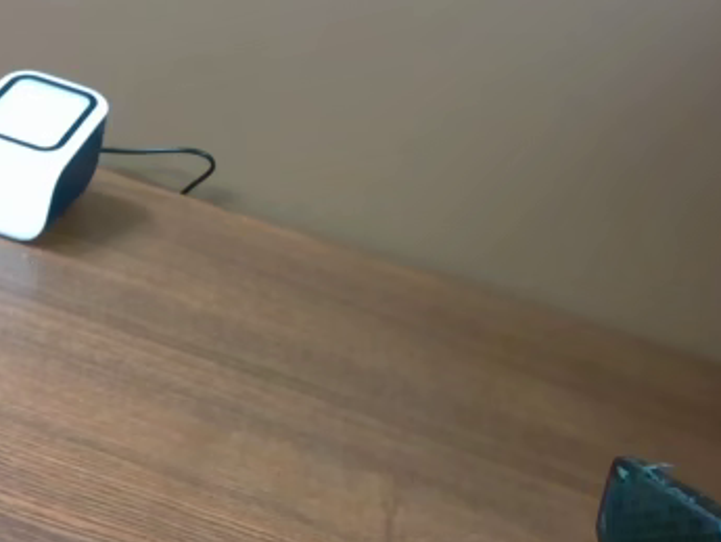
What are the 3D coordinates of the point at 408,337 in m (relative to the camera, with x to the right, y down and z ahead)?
(0.035, 0.051, 0.534)

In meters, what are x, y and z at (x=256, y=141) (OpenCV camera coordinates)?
(-0.097, -0.119, 0.613)

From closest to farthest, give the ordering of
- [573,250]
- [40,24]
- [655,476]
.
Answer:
[655,476] → [40,24] → [573,250]

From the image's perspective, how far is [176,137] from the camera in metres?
0.612

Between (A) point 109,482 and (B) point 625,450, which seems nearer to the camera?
(A) point 109,482

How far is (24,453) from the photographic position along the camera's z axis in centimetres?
30.9

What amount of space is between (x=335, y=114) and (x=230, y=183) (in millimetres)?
119

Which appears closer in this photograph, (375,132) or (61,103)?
(61,103)

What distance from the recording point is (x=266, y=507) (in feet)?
1.110

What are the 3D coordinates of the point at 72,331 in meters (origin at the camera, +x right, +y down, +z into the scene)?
(-0.176, 0.037, 0.396)

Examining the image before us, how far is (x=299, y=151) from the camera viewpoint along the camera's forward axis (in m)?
0.618

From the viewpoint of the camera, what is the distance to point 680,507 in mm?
84

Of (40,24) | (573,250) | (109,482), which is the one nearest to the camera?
(109,482)

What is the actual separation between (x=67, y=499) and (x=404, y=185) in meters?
0.416

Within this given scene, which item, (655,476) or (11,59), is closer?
(655,476)

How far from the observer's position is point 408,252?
66.0 cm

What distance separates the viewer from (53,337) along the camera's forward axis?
1.270 feet

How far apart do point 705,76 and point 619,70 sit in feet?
0.224

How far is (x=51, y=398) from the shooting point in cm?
34.6

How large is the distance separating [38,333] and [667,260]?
54.7 centimetres

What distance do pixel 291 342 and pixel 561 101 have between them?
317 millimetres

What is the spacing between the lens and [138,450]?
0.337 meters

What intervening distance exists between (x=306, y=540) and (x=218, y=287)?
0.220m
